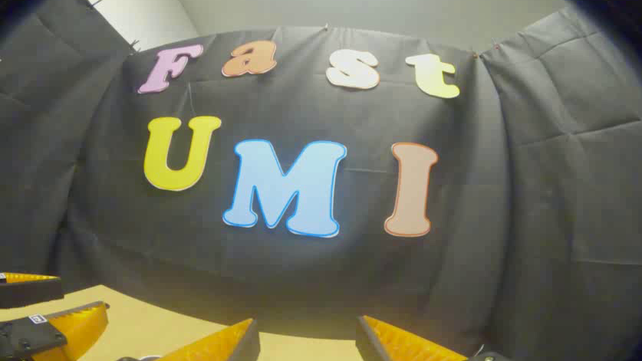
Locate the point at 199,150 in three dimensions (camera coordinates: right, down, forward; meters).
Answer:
(-0.301, -0.092, 0.558)

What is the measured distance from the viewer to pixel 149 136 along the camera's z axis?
565 millimetres

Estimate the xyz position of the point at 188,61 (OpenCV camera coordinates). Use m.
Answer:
(-0.405, -0.446, 0.612)

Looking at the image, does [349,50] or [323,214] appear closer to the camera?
[323,214]

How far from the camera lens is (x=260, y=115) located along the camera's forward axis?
1.907ft

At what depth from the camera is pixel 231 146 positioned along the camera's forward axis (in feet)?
1.856

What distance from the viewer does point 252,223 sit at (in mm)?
528

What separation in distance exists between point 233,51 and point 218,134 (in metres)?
0.323

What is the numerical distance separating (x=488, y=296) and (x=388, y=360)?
26.71 inches

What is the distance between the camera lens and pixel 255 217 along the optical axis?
530mm

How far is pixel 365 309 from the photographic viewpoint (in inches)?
19.54

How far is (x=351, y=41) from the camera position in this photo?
64.8 cm

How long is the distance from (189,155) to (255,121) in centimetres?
19.2

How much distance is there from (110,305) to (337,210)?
2.185ft

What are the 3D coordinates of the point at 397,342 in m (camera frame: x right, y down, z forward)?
(0.042, 0.093, 0.097)

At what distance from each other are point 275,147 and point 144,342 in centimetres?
55.6

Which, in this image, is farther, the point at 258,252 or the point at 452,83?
the point at 452,83

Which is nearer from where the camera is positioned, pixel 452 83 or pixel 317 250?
pixel 317 250

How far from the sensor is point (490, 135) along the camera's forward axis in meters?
0.592

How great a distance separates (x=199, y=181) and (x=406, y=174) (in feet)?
1.627

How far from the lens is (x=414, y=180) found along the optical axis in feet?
1.838
